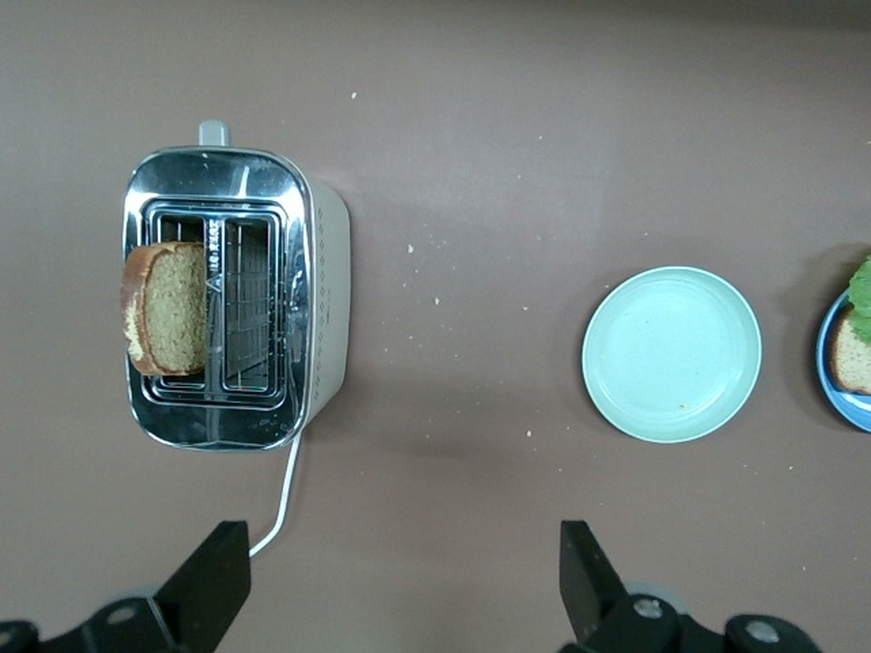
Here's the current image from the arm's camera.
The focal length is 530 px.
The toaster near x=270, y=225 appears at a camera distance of 16.2 inches.
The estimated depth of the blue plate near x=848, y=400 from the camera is 23.4 inches.
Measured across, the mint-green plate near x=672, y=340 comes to 7.8 inches.
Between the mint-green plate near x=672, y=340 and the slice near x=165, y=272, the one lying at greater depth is the mint-green plate.
